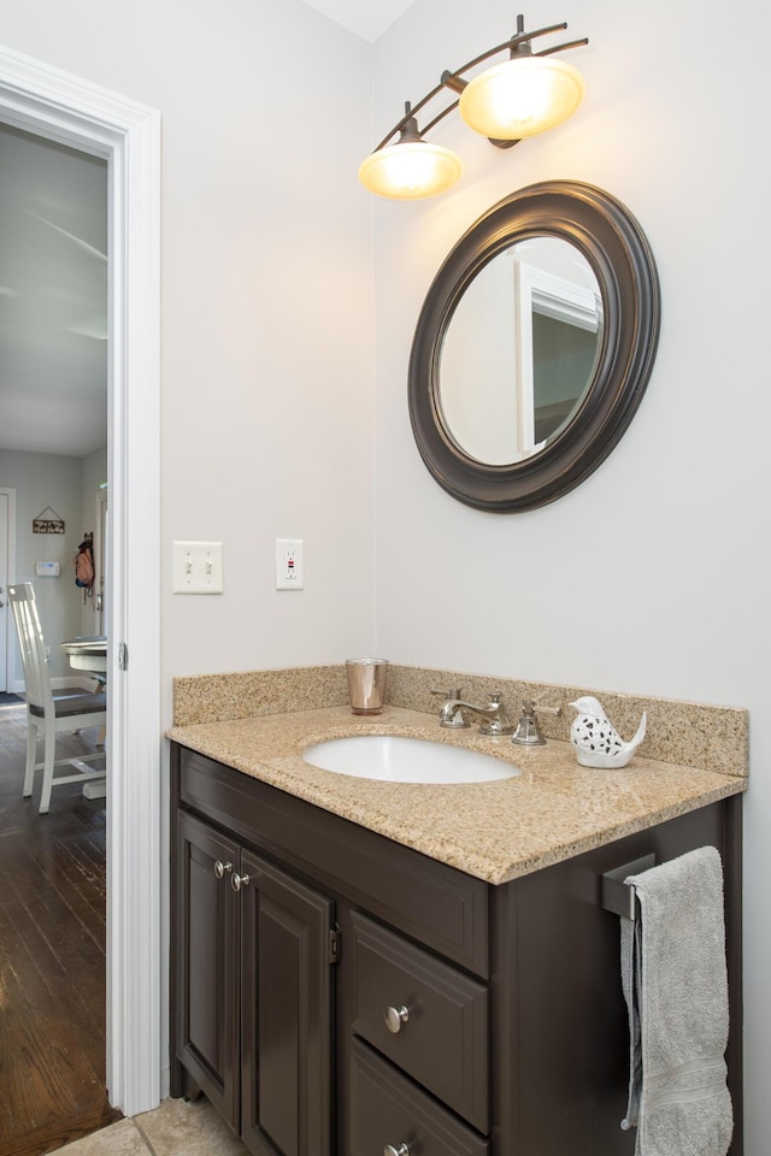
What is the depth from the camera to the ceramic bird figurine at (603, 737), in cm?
117.1
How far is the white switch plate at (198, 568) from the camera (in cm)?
160.6
